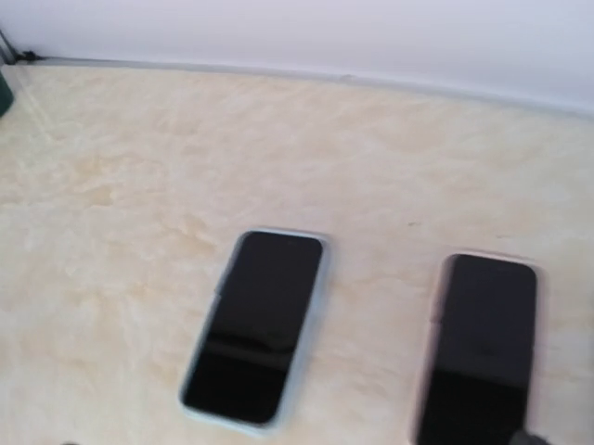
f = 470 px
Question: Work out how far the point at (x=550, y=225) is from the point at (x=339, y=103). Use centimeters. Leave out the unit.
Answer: 22.9

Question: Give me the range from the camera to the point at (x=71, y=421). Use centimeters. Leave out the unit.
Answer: 30.4

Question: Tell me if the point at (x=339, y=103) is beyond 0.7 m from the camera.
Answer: No

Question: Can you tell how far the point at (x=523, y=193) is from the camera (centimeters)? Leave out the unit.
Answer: 37.0

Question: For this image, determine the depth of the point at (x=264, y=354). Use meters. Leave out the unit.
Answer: 0.308

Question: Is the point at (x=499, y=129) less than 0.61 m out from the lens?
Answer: Yes

